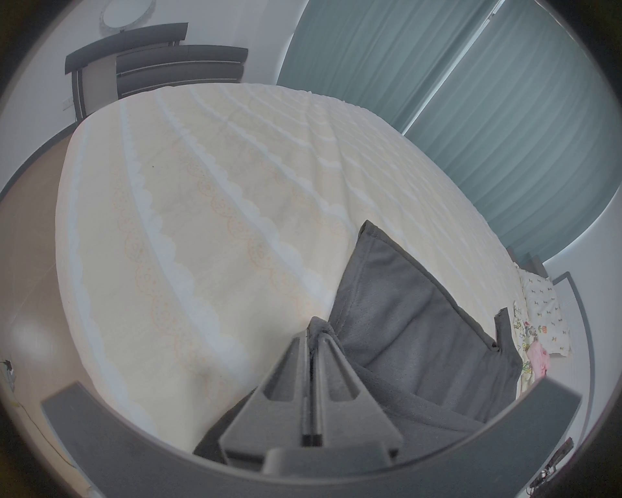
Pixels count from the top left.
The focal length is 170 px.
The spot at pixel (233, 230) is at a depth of 12.8 centimetres.
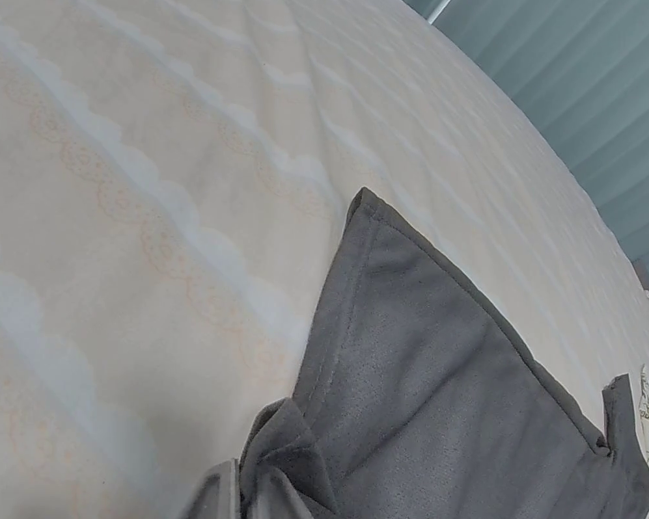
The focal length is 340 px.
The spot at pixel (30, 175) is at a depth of 10.3 centimetres.
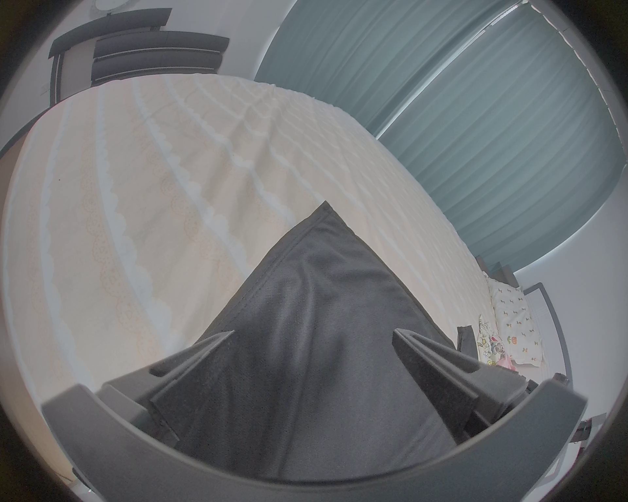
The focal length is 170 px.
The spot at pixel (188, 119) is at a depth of 18.5 centimetres.
